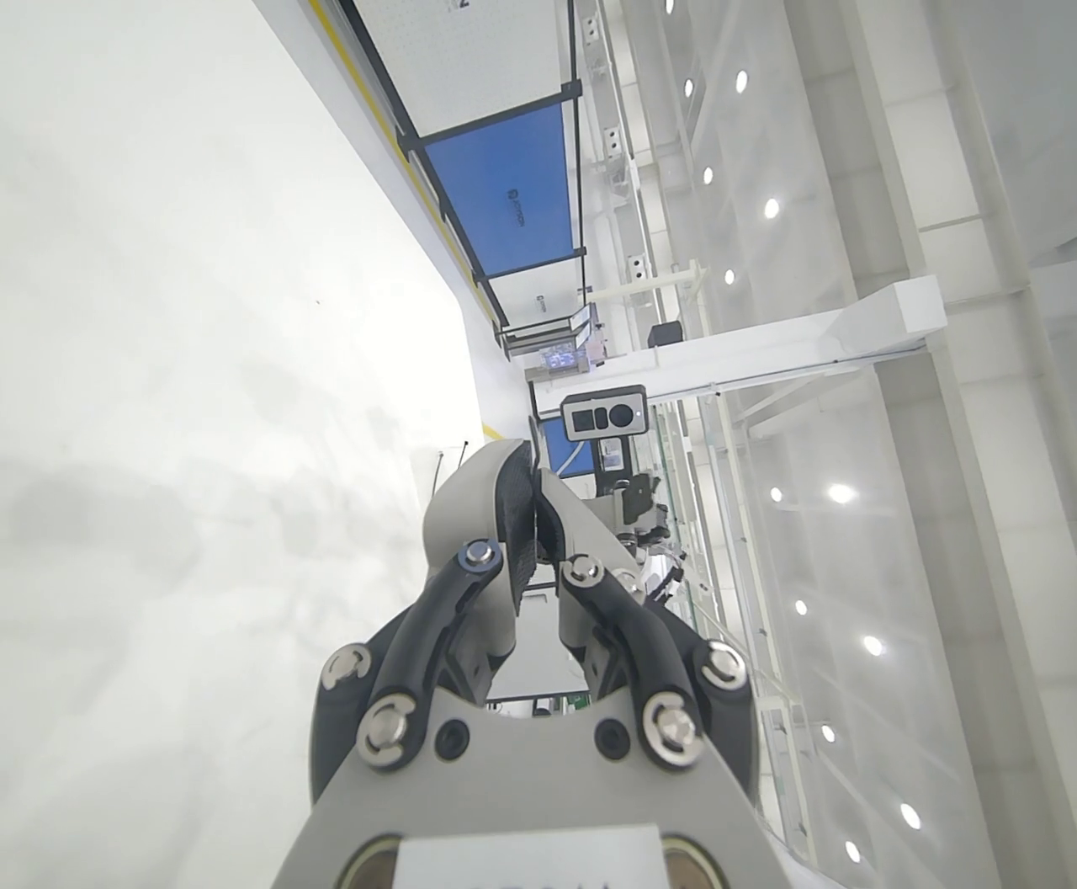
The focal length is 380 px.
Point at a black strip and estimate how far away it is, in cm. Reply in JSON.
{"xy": [581, 251], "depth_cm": 274.1}
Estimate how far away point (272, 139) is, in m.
0.273
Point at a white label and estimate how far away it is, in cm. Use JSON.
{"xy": [596, 856], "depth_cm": 4.8}
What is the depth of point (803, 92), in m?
2.845
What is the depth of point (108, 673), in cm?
13.6
